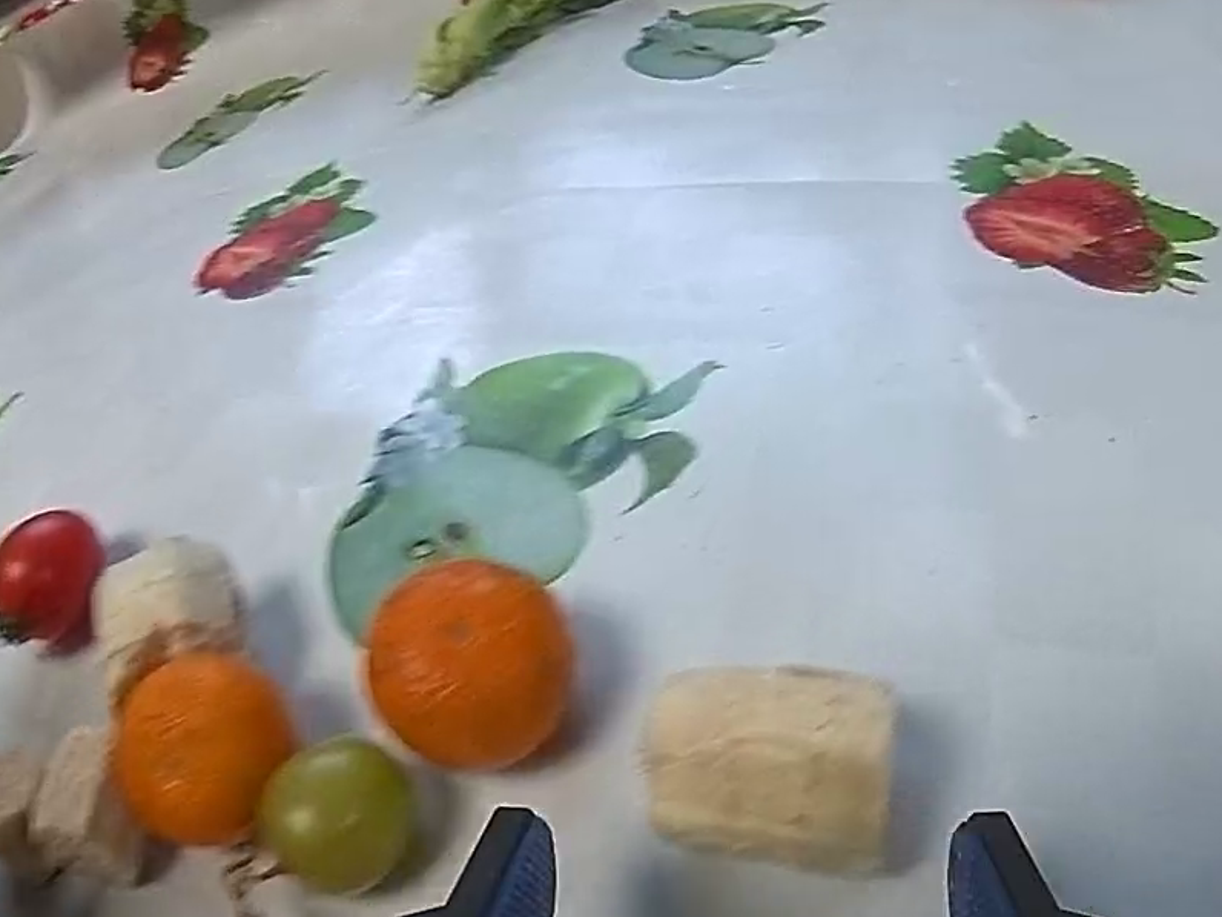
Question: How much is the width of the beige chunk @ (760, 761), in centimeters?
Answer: 4 cm

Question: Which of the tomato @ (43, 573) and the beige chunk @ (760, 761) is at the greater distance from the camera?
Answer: the tomato

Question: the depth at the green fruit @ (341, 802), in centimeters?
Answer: 14 cm

